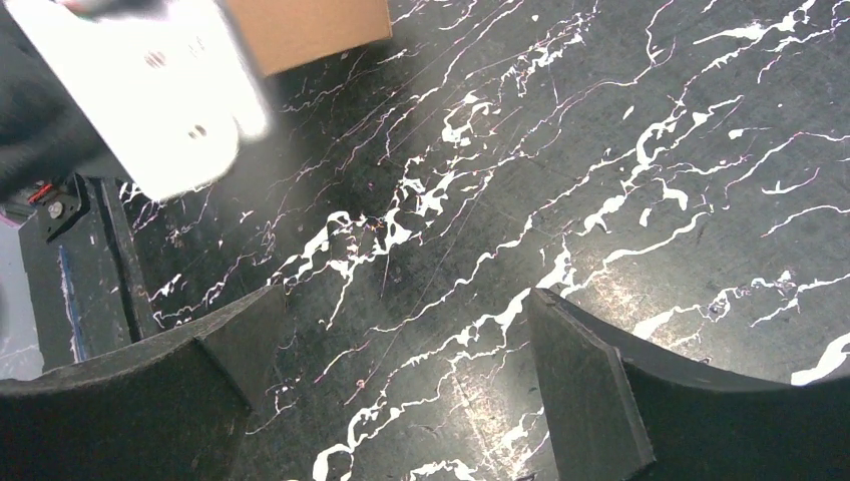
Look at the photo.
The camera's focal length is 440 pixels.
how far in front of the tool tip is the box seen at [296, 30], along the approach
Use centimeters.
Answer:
18.7 centimeters
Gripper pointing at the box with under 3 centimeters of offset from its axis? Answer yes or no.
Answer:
No
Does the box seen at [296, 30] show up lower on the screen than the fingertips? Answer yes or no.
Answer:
No
